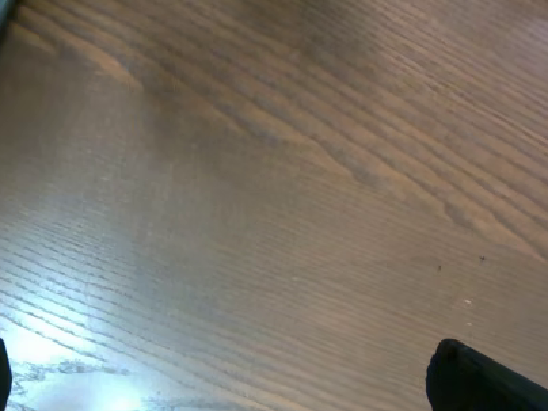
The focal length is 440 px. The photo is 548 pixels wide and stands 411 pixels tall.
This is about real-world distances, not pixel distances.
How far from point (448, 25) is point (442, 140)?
0.087 meters

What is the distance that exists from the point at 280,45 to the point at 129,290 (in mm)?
198

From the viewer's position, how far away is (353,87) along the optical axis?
329 millimetres

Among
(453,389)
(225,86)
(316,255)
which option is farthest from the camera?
(316,255)

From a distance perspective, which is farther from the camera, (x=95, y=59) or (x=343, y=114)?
(x=343, y=114)

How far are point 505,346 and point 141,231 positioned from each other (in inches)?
12.19

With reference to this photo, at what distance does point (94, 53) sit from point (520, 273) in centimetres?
36.8

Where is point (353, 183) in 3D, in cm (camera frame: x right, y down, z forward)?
(5.7, -1.6, 33.4)

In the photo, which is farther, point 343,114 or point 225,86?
point 343,114

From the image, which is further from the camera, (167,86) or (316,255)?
(316,255)

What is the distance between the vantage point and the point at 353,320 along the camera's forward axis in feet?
1.116

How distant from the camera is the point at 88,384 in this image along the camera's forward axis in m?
0.281

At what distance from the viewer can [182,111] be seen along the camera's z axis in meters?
0.291

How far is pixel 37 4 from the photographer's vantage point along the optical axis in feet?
0.849

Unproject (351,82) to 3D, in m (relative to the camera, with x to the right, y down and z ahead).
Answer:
(0.055, -0.089, 0.329)

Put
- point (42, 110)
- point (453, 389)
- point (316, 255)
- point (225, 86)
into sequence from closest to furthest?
point (453, 389) < point (42, 110) < point (225, 86) < point (316, 255)

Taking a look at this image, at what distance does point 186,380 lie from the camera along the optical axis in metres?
0.302

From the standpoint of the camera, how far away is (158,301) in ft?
0.960

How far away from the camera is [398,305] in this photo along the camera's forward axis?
35.2 cm

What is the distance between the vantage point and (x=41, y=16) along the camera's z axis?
26.0 centimetres

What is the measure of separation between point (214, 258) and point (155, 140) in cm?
9.0

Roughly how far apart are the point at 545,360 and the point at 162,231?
1.116ft

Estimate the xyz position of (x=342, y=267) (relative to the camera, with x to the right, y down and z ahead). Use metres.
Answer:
(0.049, 0.046, 0.335)
